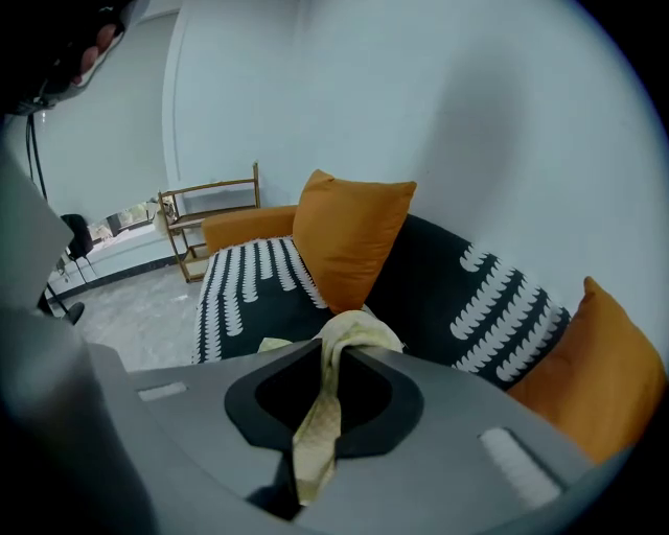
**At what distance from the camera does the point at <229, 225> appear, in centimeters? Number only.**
65.6

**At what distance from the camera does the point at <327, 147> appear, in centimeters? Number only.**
68.3

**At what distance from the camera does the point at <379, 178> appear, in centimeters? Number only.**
49.1

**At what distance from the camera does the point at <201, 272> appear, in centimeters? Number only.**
93.3

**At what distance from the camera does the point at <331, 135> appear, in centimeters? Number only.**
63.1

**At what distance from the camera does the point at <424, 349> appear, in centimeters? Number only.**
33.5

